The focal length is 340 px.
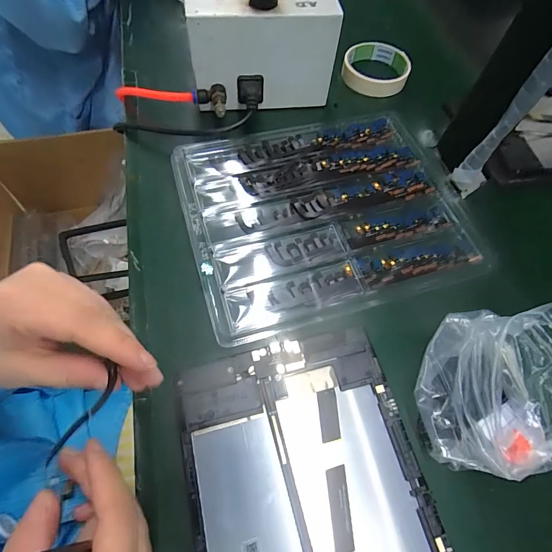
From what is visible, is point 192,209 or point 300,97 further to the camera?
point 300,97

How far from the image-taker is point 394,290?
1.038ft

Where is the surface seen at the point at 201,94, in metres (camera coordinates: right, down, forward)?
(-0.084, -0.205, 0.388)

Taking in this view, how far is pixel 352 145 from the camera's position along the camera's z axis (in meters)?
0.391

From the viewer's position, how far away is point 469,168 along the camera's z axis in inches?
13.92

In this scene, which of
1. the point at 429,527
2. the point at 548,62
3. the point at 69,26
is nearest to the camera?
the point at 429,527

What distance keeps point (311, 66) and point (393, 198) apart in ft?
0.556

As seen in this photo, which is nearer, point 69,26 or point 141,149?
point 141,149

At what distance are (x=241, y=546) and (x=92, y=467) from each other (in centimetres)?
10.5

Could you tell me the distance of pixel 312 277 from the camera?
317 millimetres

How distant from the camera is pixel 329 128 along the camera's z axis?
0.400 meters

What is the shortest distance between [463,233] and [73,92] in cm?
77.9

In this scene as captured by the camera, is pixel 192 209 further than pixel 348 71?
No

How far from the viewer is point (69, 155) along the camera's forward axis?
640mm

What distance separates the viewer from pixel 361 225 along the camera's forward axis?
34.8cm

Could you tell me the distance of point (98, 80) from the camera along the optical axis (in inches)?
27.10

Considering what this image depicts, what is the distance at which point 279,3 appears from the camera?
340mm

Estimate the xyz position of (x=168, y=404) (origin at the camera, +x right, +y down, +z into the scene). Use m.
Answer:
(-0.082, 0.098, 0.260)

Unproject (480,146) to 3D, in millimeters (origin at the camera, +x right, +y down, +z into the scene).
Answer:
(201, -128, 337)

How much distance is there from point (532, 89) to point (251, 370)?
325 millimetres

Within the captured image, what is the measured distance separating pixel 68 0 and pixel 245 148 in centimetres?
36.4

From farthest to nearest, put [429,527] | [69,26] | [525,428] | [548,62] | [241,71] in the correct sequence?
[69,26]
[241,71]
[548,62]
[525,428]
[429,527]

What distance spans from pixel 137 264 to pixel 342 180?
22.5 centimetres
